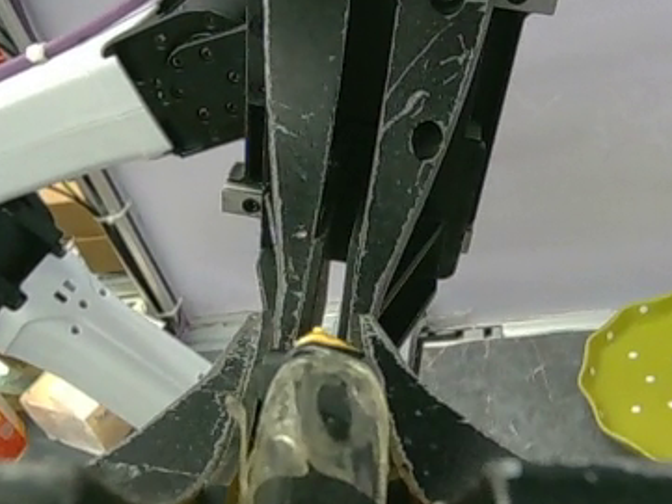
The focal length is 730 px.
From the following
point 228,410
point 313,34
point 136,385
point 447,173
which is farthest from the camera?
point 136,385

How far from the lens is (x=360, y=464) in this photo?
0.079m

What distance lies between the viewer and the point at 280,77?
0.565 feet

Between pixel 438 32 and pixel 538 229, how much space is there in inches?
23.19

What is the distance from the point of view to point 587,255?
735 millimetres

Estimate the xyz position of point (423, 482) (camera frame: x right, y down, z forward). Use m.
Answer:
(0.008, 0.022, 0.070)

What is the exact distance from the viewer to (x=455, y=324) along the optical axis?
2.589 ft

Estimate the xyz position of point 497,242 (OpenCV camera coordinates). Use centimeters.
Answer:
(16.6, -1.0, 75.0)

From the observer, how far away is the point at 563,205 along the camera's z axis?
27.76 inches

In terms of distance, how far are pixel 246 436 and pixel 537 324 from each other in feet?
2.314

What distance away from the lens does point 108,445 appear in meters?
0.739

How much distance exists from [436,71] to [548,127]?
1.712 feet

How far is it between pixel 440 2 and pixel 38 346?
1.167 ft

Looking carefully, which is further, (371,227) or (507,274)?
(507,274)

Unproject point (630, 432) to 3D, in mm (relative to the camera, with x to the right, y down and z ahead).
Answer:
(235, 144, 587)

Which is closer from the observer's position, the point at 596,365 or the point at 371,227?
the point at 371,227

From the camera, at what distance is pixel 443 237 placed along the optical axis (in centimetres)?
21.4

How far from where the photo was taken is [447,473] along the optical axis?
7.3 cm

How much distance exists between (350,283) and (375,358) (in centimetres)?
5.5

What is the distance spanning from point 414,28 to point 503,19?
0.037m

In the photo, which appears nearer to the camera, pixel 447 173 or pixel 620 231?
pixel 447 173

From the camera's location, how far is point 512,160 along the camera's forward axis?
0.685 metres

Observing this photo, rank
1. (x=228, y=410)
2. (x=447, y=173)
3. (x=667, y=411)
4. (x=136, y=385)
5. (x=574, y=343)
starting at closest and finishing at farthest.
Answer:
(x=228, y=410)
(x=447, y=173)
(x=136, y=385)
(x=667, y=411)
(x=574, y=343)
